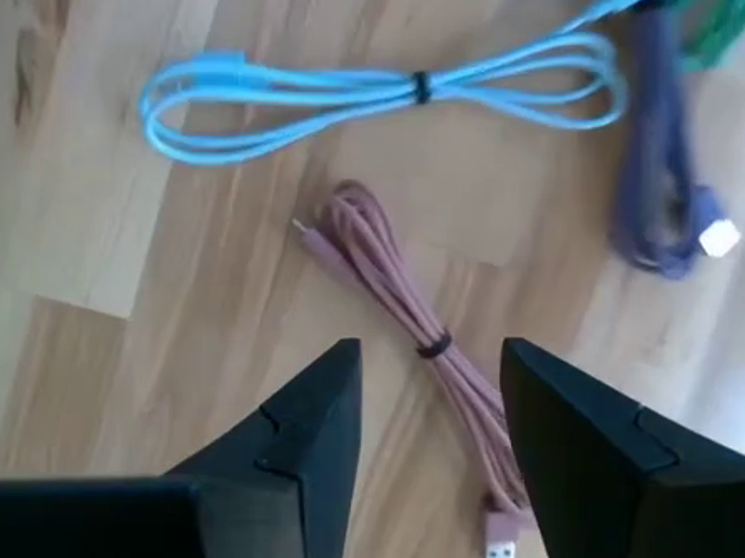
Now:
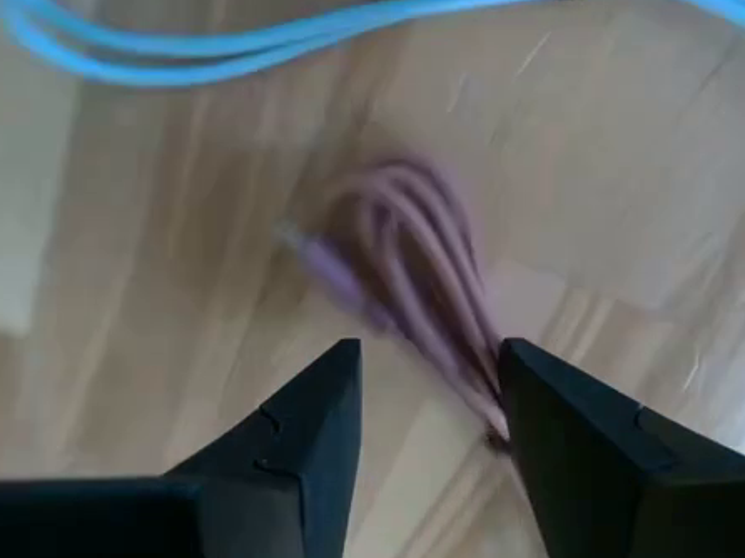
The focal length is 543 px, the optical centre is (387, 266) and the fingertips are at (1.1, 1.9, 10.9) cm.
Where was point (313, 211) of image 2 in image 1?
[309, 215]
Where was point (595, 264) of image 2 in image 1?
[463, 241]
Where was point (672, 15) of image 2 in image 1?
[473, 109]
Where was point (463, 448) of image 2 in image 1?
[405, 371]
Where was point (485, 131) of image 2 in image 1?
[389, 170]
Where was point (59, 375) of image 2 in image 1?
[149, 343]
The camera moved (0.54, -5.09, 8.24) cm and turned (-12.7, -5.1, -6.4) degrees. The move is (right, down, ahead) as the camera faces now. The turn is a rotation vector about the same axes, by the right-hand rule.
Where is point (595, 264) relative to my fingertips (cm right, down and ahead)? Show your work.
Same point in image 1: (463, 241)
Lens distortion: small
Corrected for the turn = (463, 241) rotated by (12.7, 5.1, 6.4) degrees = (526, 128)
Disparity in y = 128 − 264 = -136 px
Pixels from centre = 128 − 266 = -138 px
Depth = (focal length × move down − pixels from centre × move ahead) ÷ disparity = (543 × (-5.09) − (-138) × 8.24) ÷ (-136) = (-2763.87 − (-1137.12)) ÷ (-136) = -1626.75 ÷ (-136) = 12.0 cm
Right of the camera = (x − centre x) × depth ÷ focal length = (595 − 387) × 12.0 ÷ 543 = 4.6 cm
Down from the camera = (y − centre y) × depth ÷ focal length = (264 − 266) × 12.0 ÷ 543 = 0.0 cm
Offset = (right, down, depth) − fingertips = (4.6, 0.0, 12.0) − (1.1, 1.9, 10.9) = (3.5, -1.9, 1.1) cm
Between the fingers? no
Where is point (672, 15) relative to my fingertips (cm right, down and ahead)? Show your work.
Same point in image 1: (473, 109)
Lens distortion: small
Corrected for the turn = (473, 109) rotated by (12.7, 5.1, 6.4) degrees = (561, -22)
Disparity in x = 561 − 672 = -111 px
Pixels from centre = 561 − 387 = 174 px
Depth = (focal length × move right − pixels from centre × move ahead) ÷ disparity = (543 × 0.54 − 174 × 8.24) ÷ (-111) = (293.22 − 1433.76) ÷ (-111) = -1140.54 ÷ (-111) = 10.3 cm
Right of the camera = (x − centre x) × depth ÷ focal length = (672 − 387) × 10.3 ÷ 543 = 5.4 cm
Down from the camera = (y − centre y) × depth ÷ focal length = (15 − 266) × 10.3 ÷ 543 = -4.8 cm
Offset = (right, down, depth) − fingertips = (5.4, -4.8, 10.3) − (1.1, 1.9, 10.9) = (4.3, -6.7, -0.6) cm
Between the fingers? no
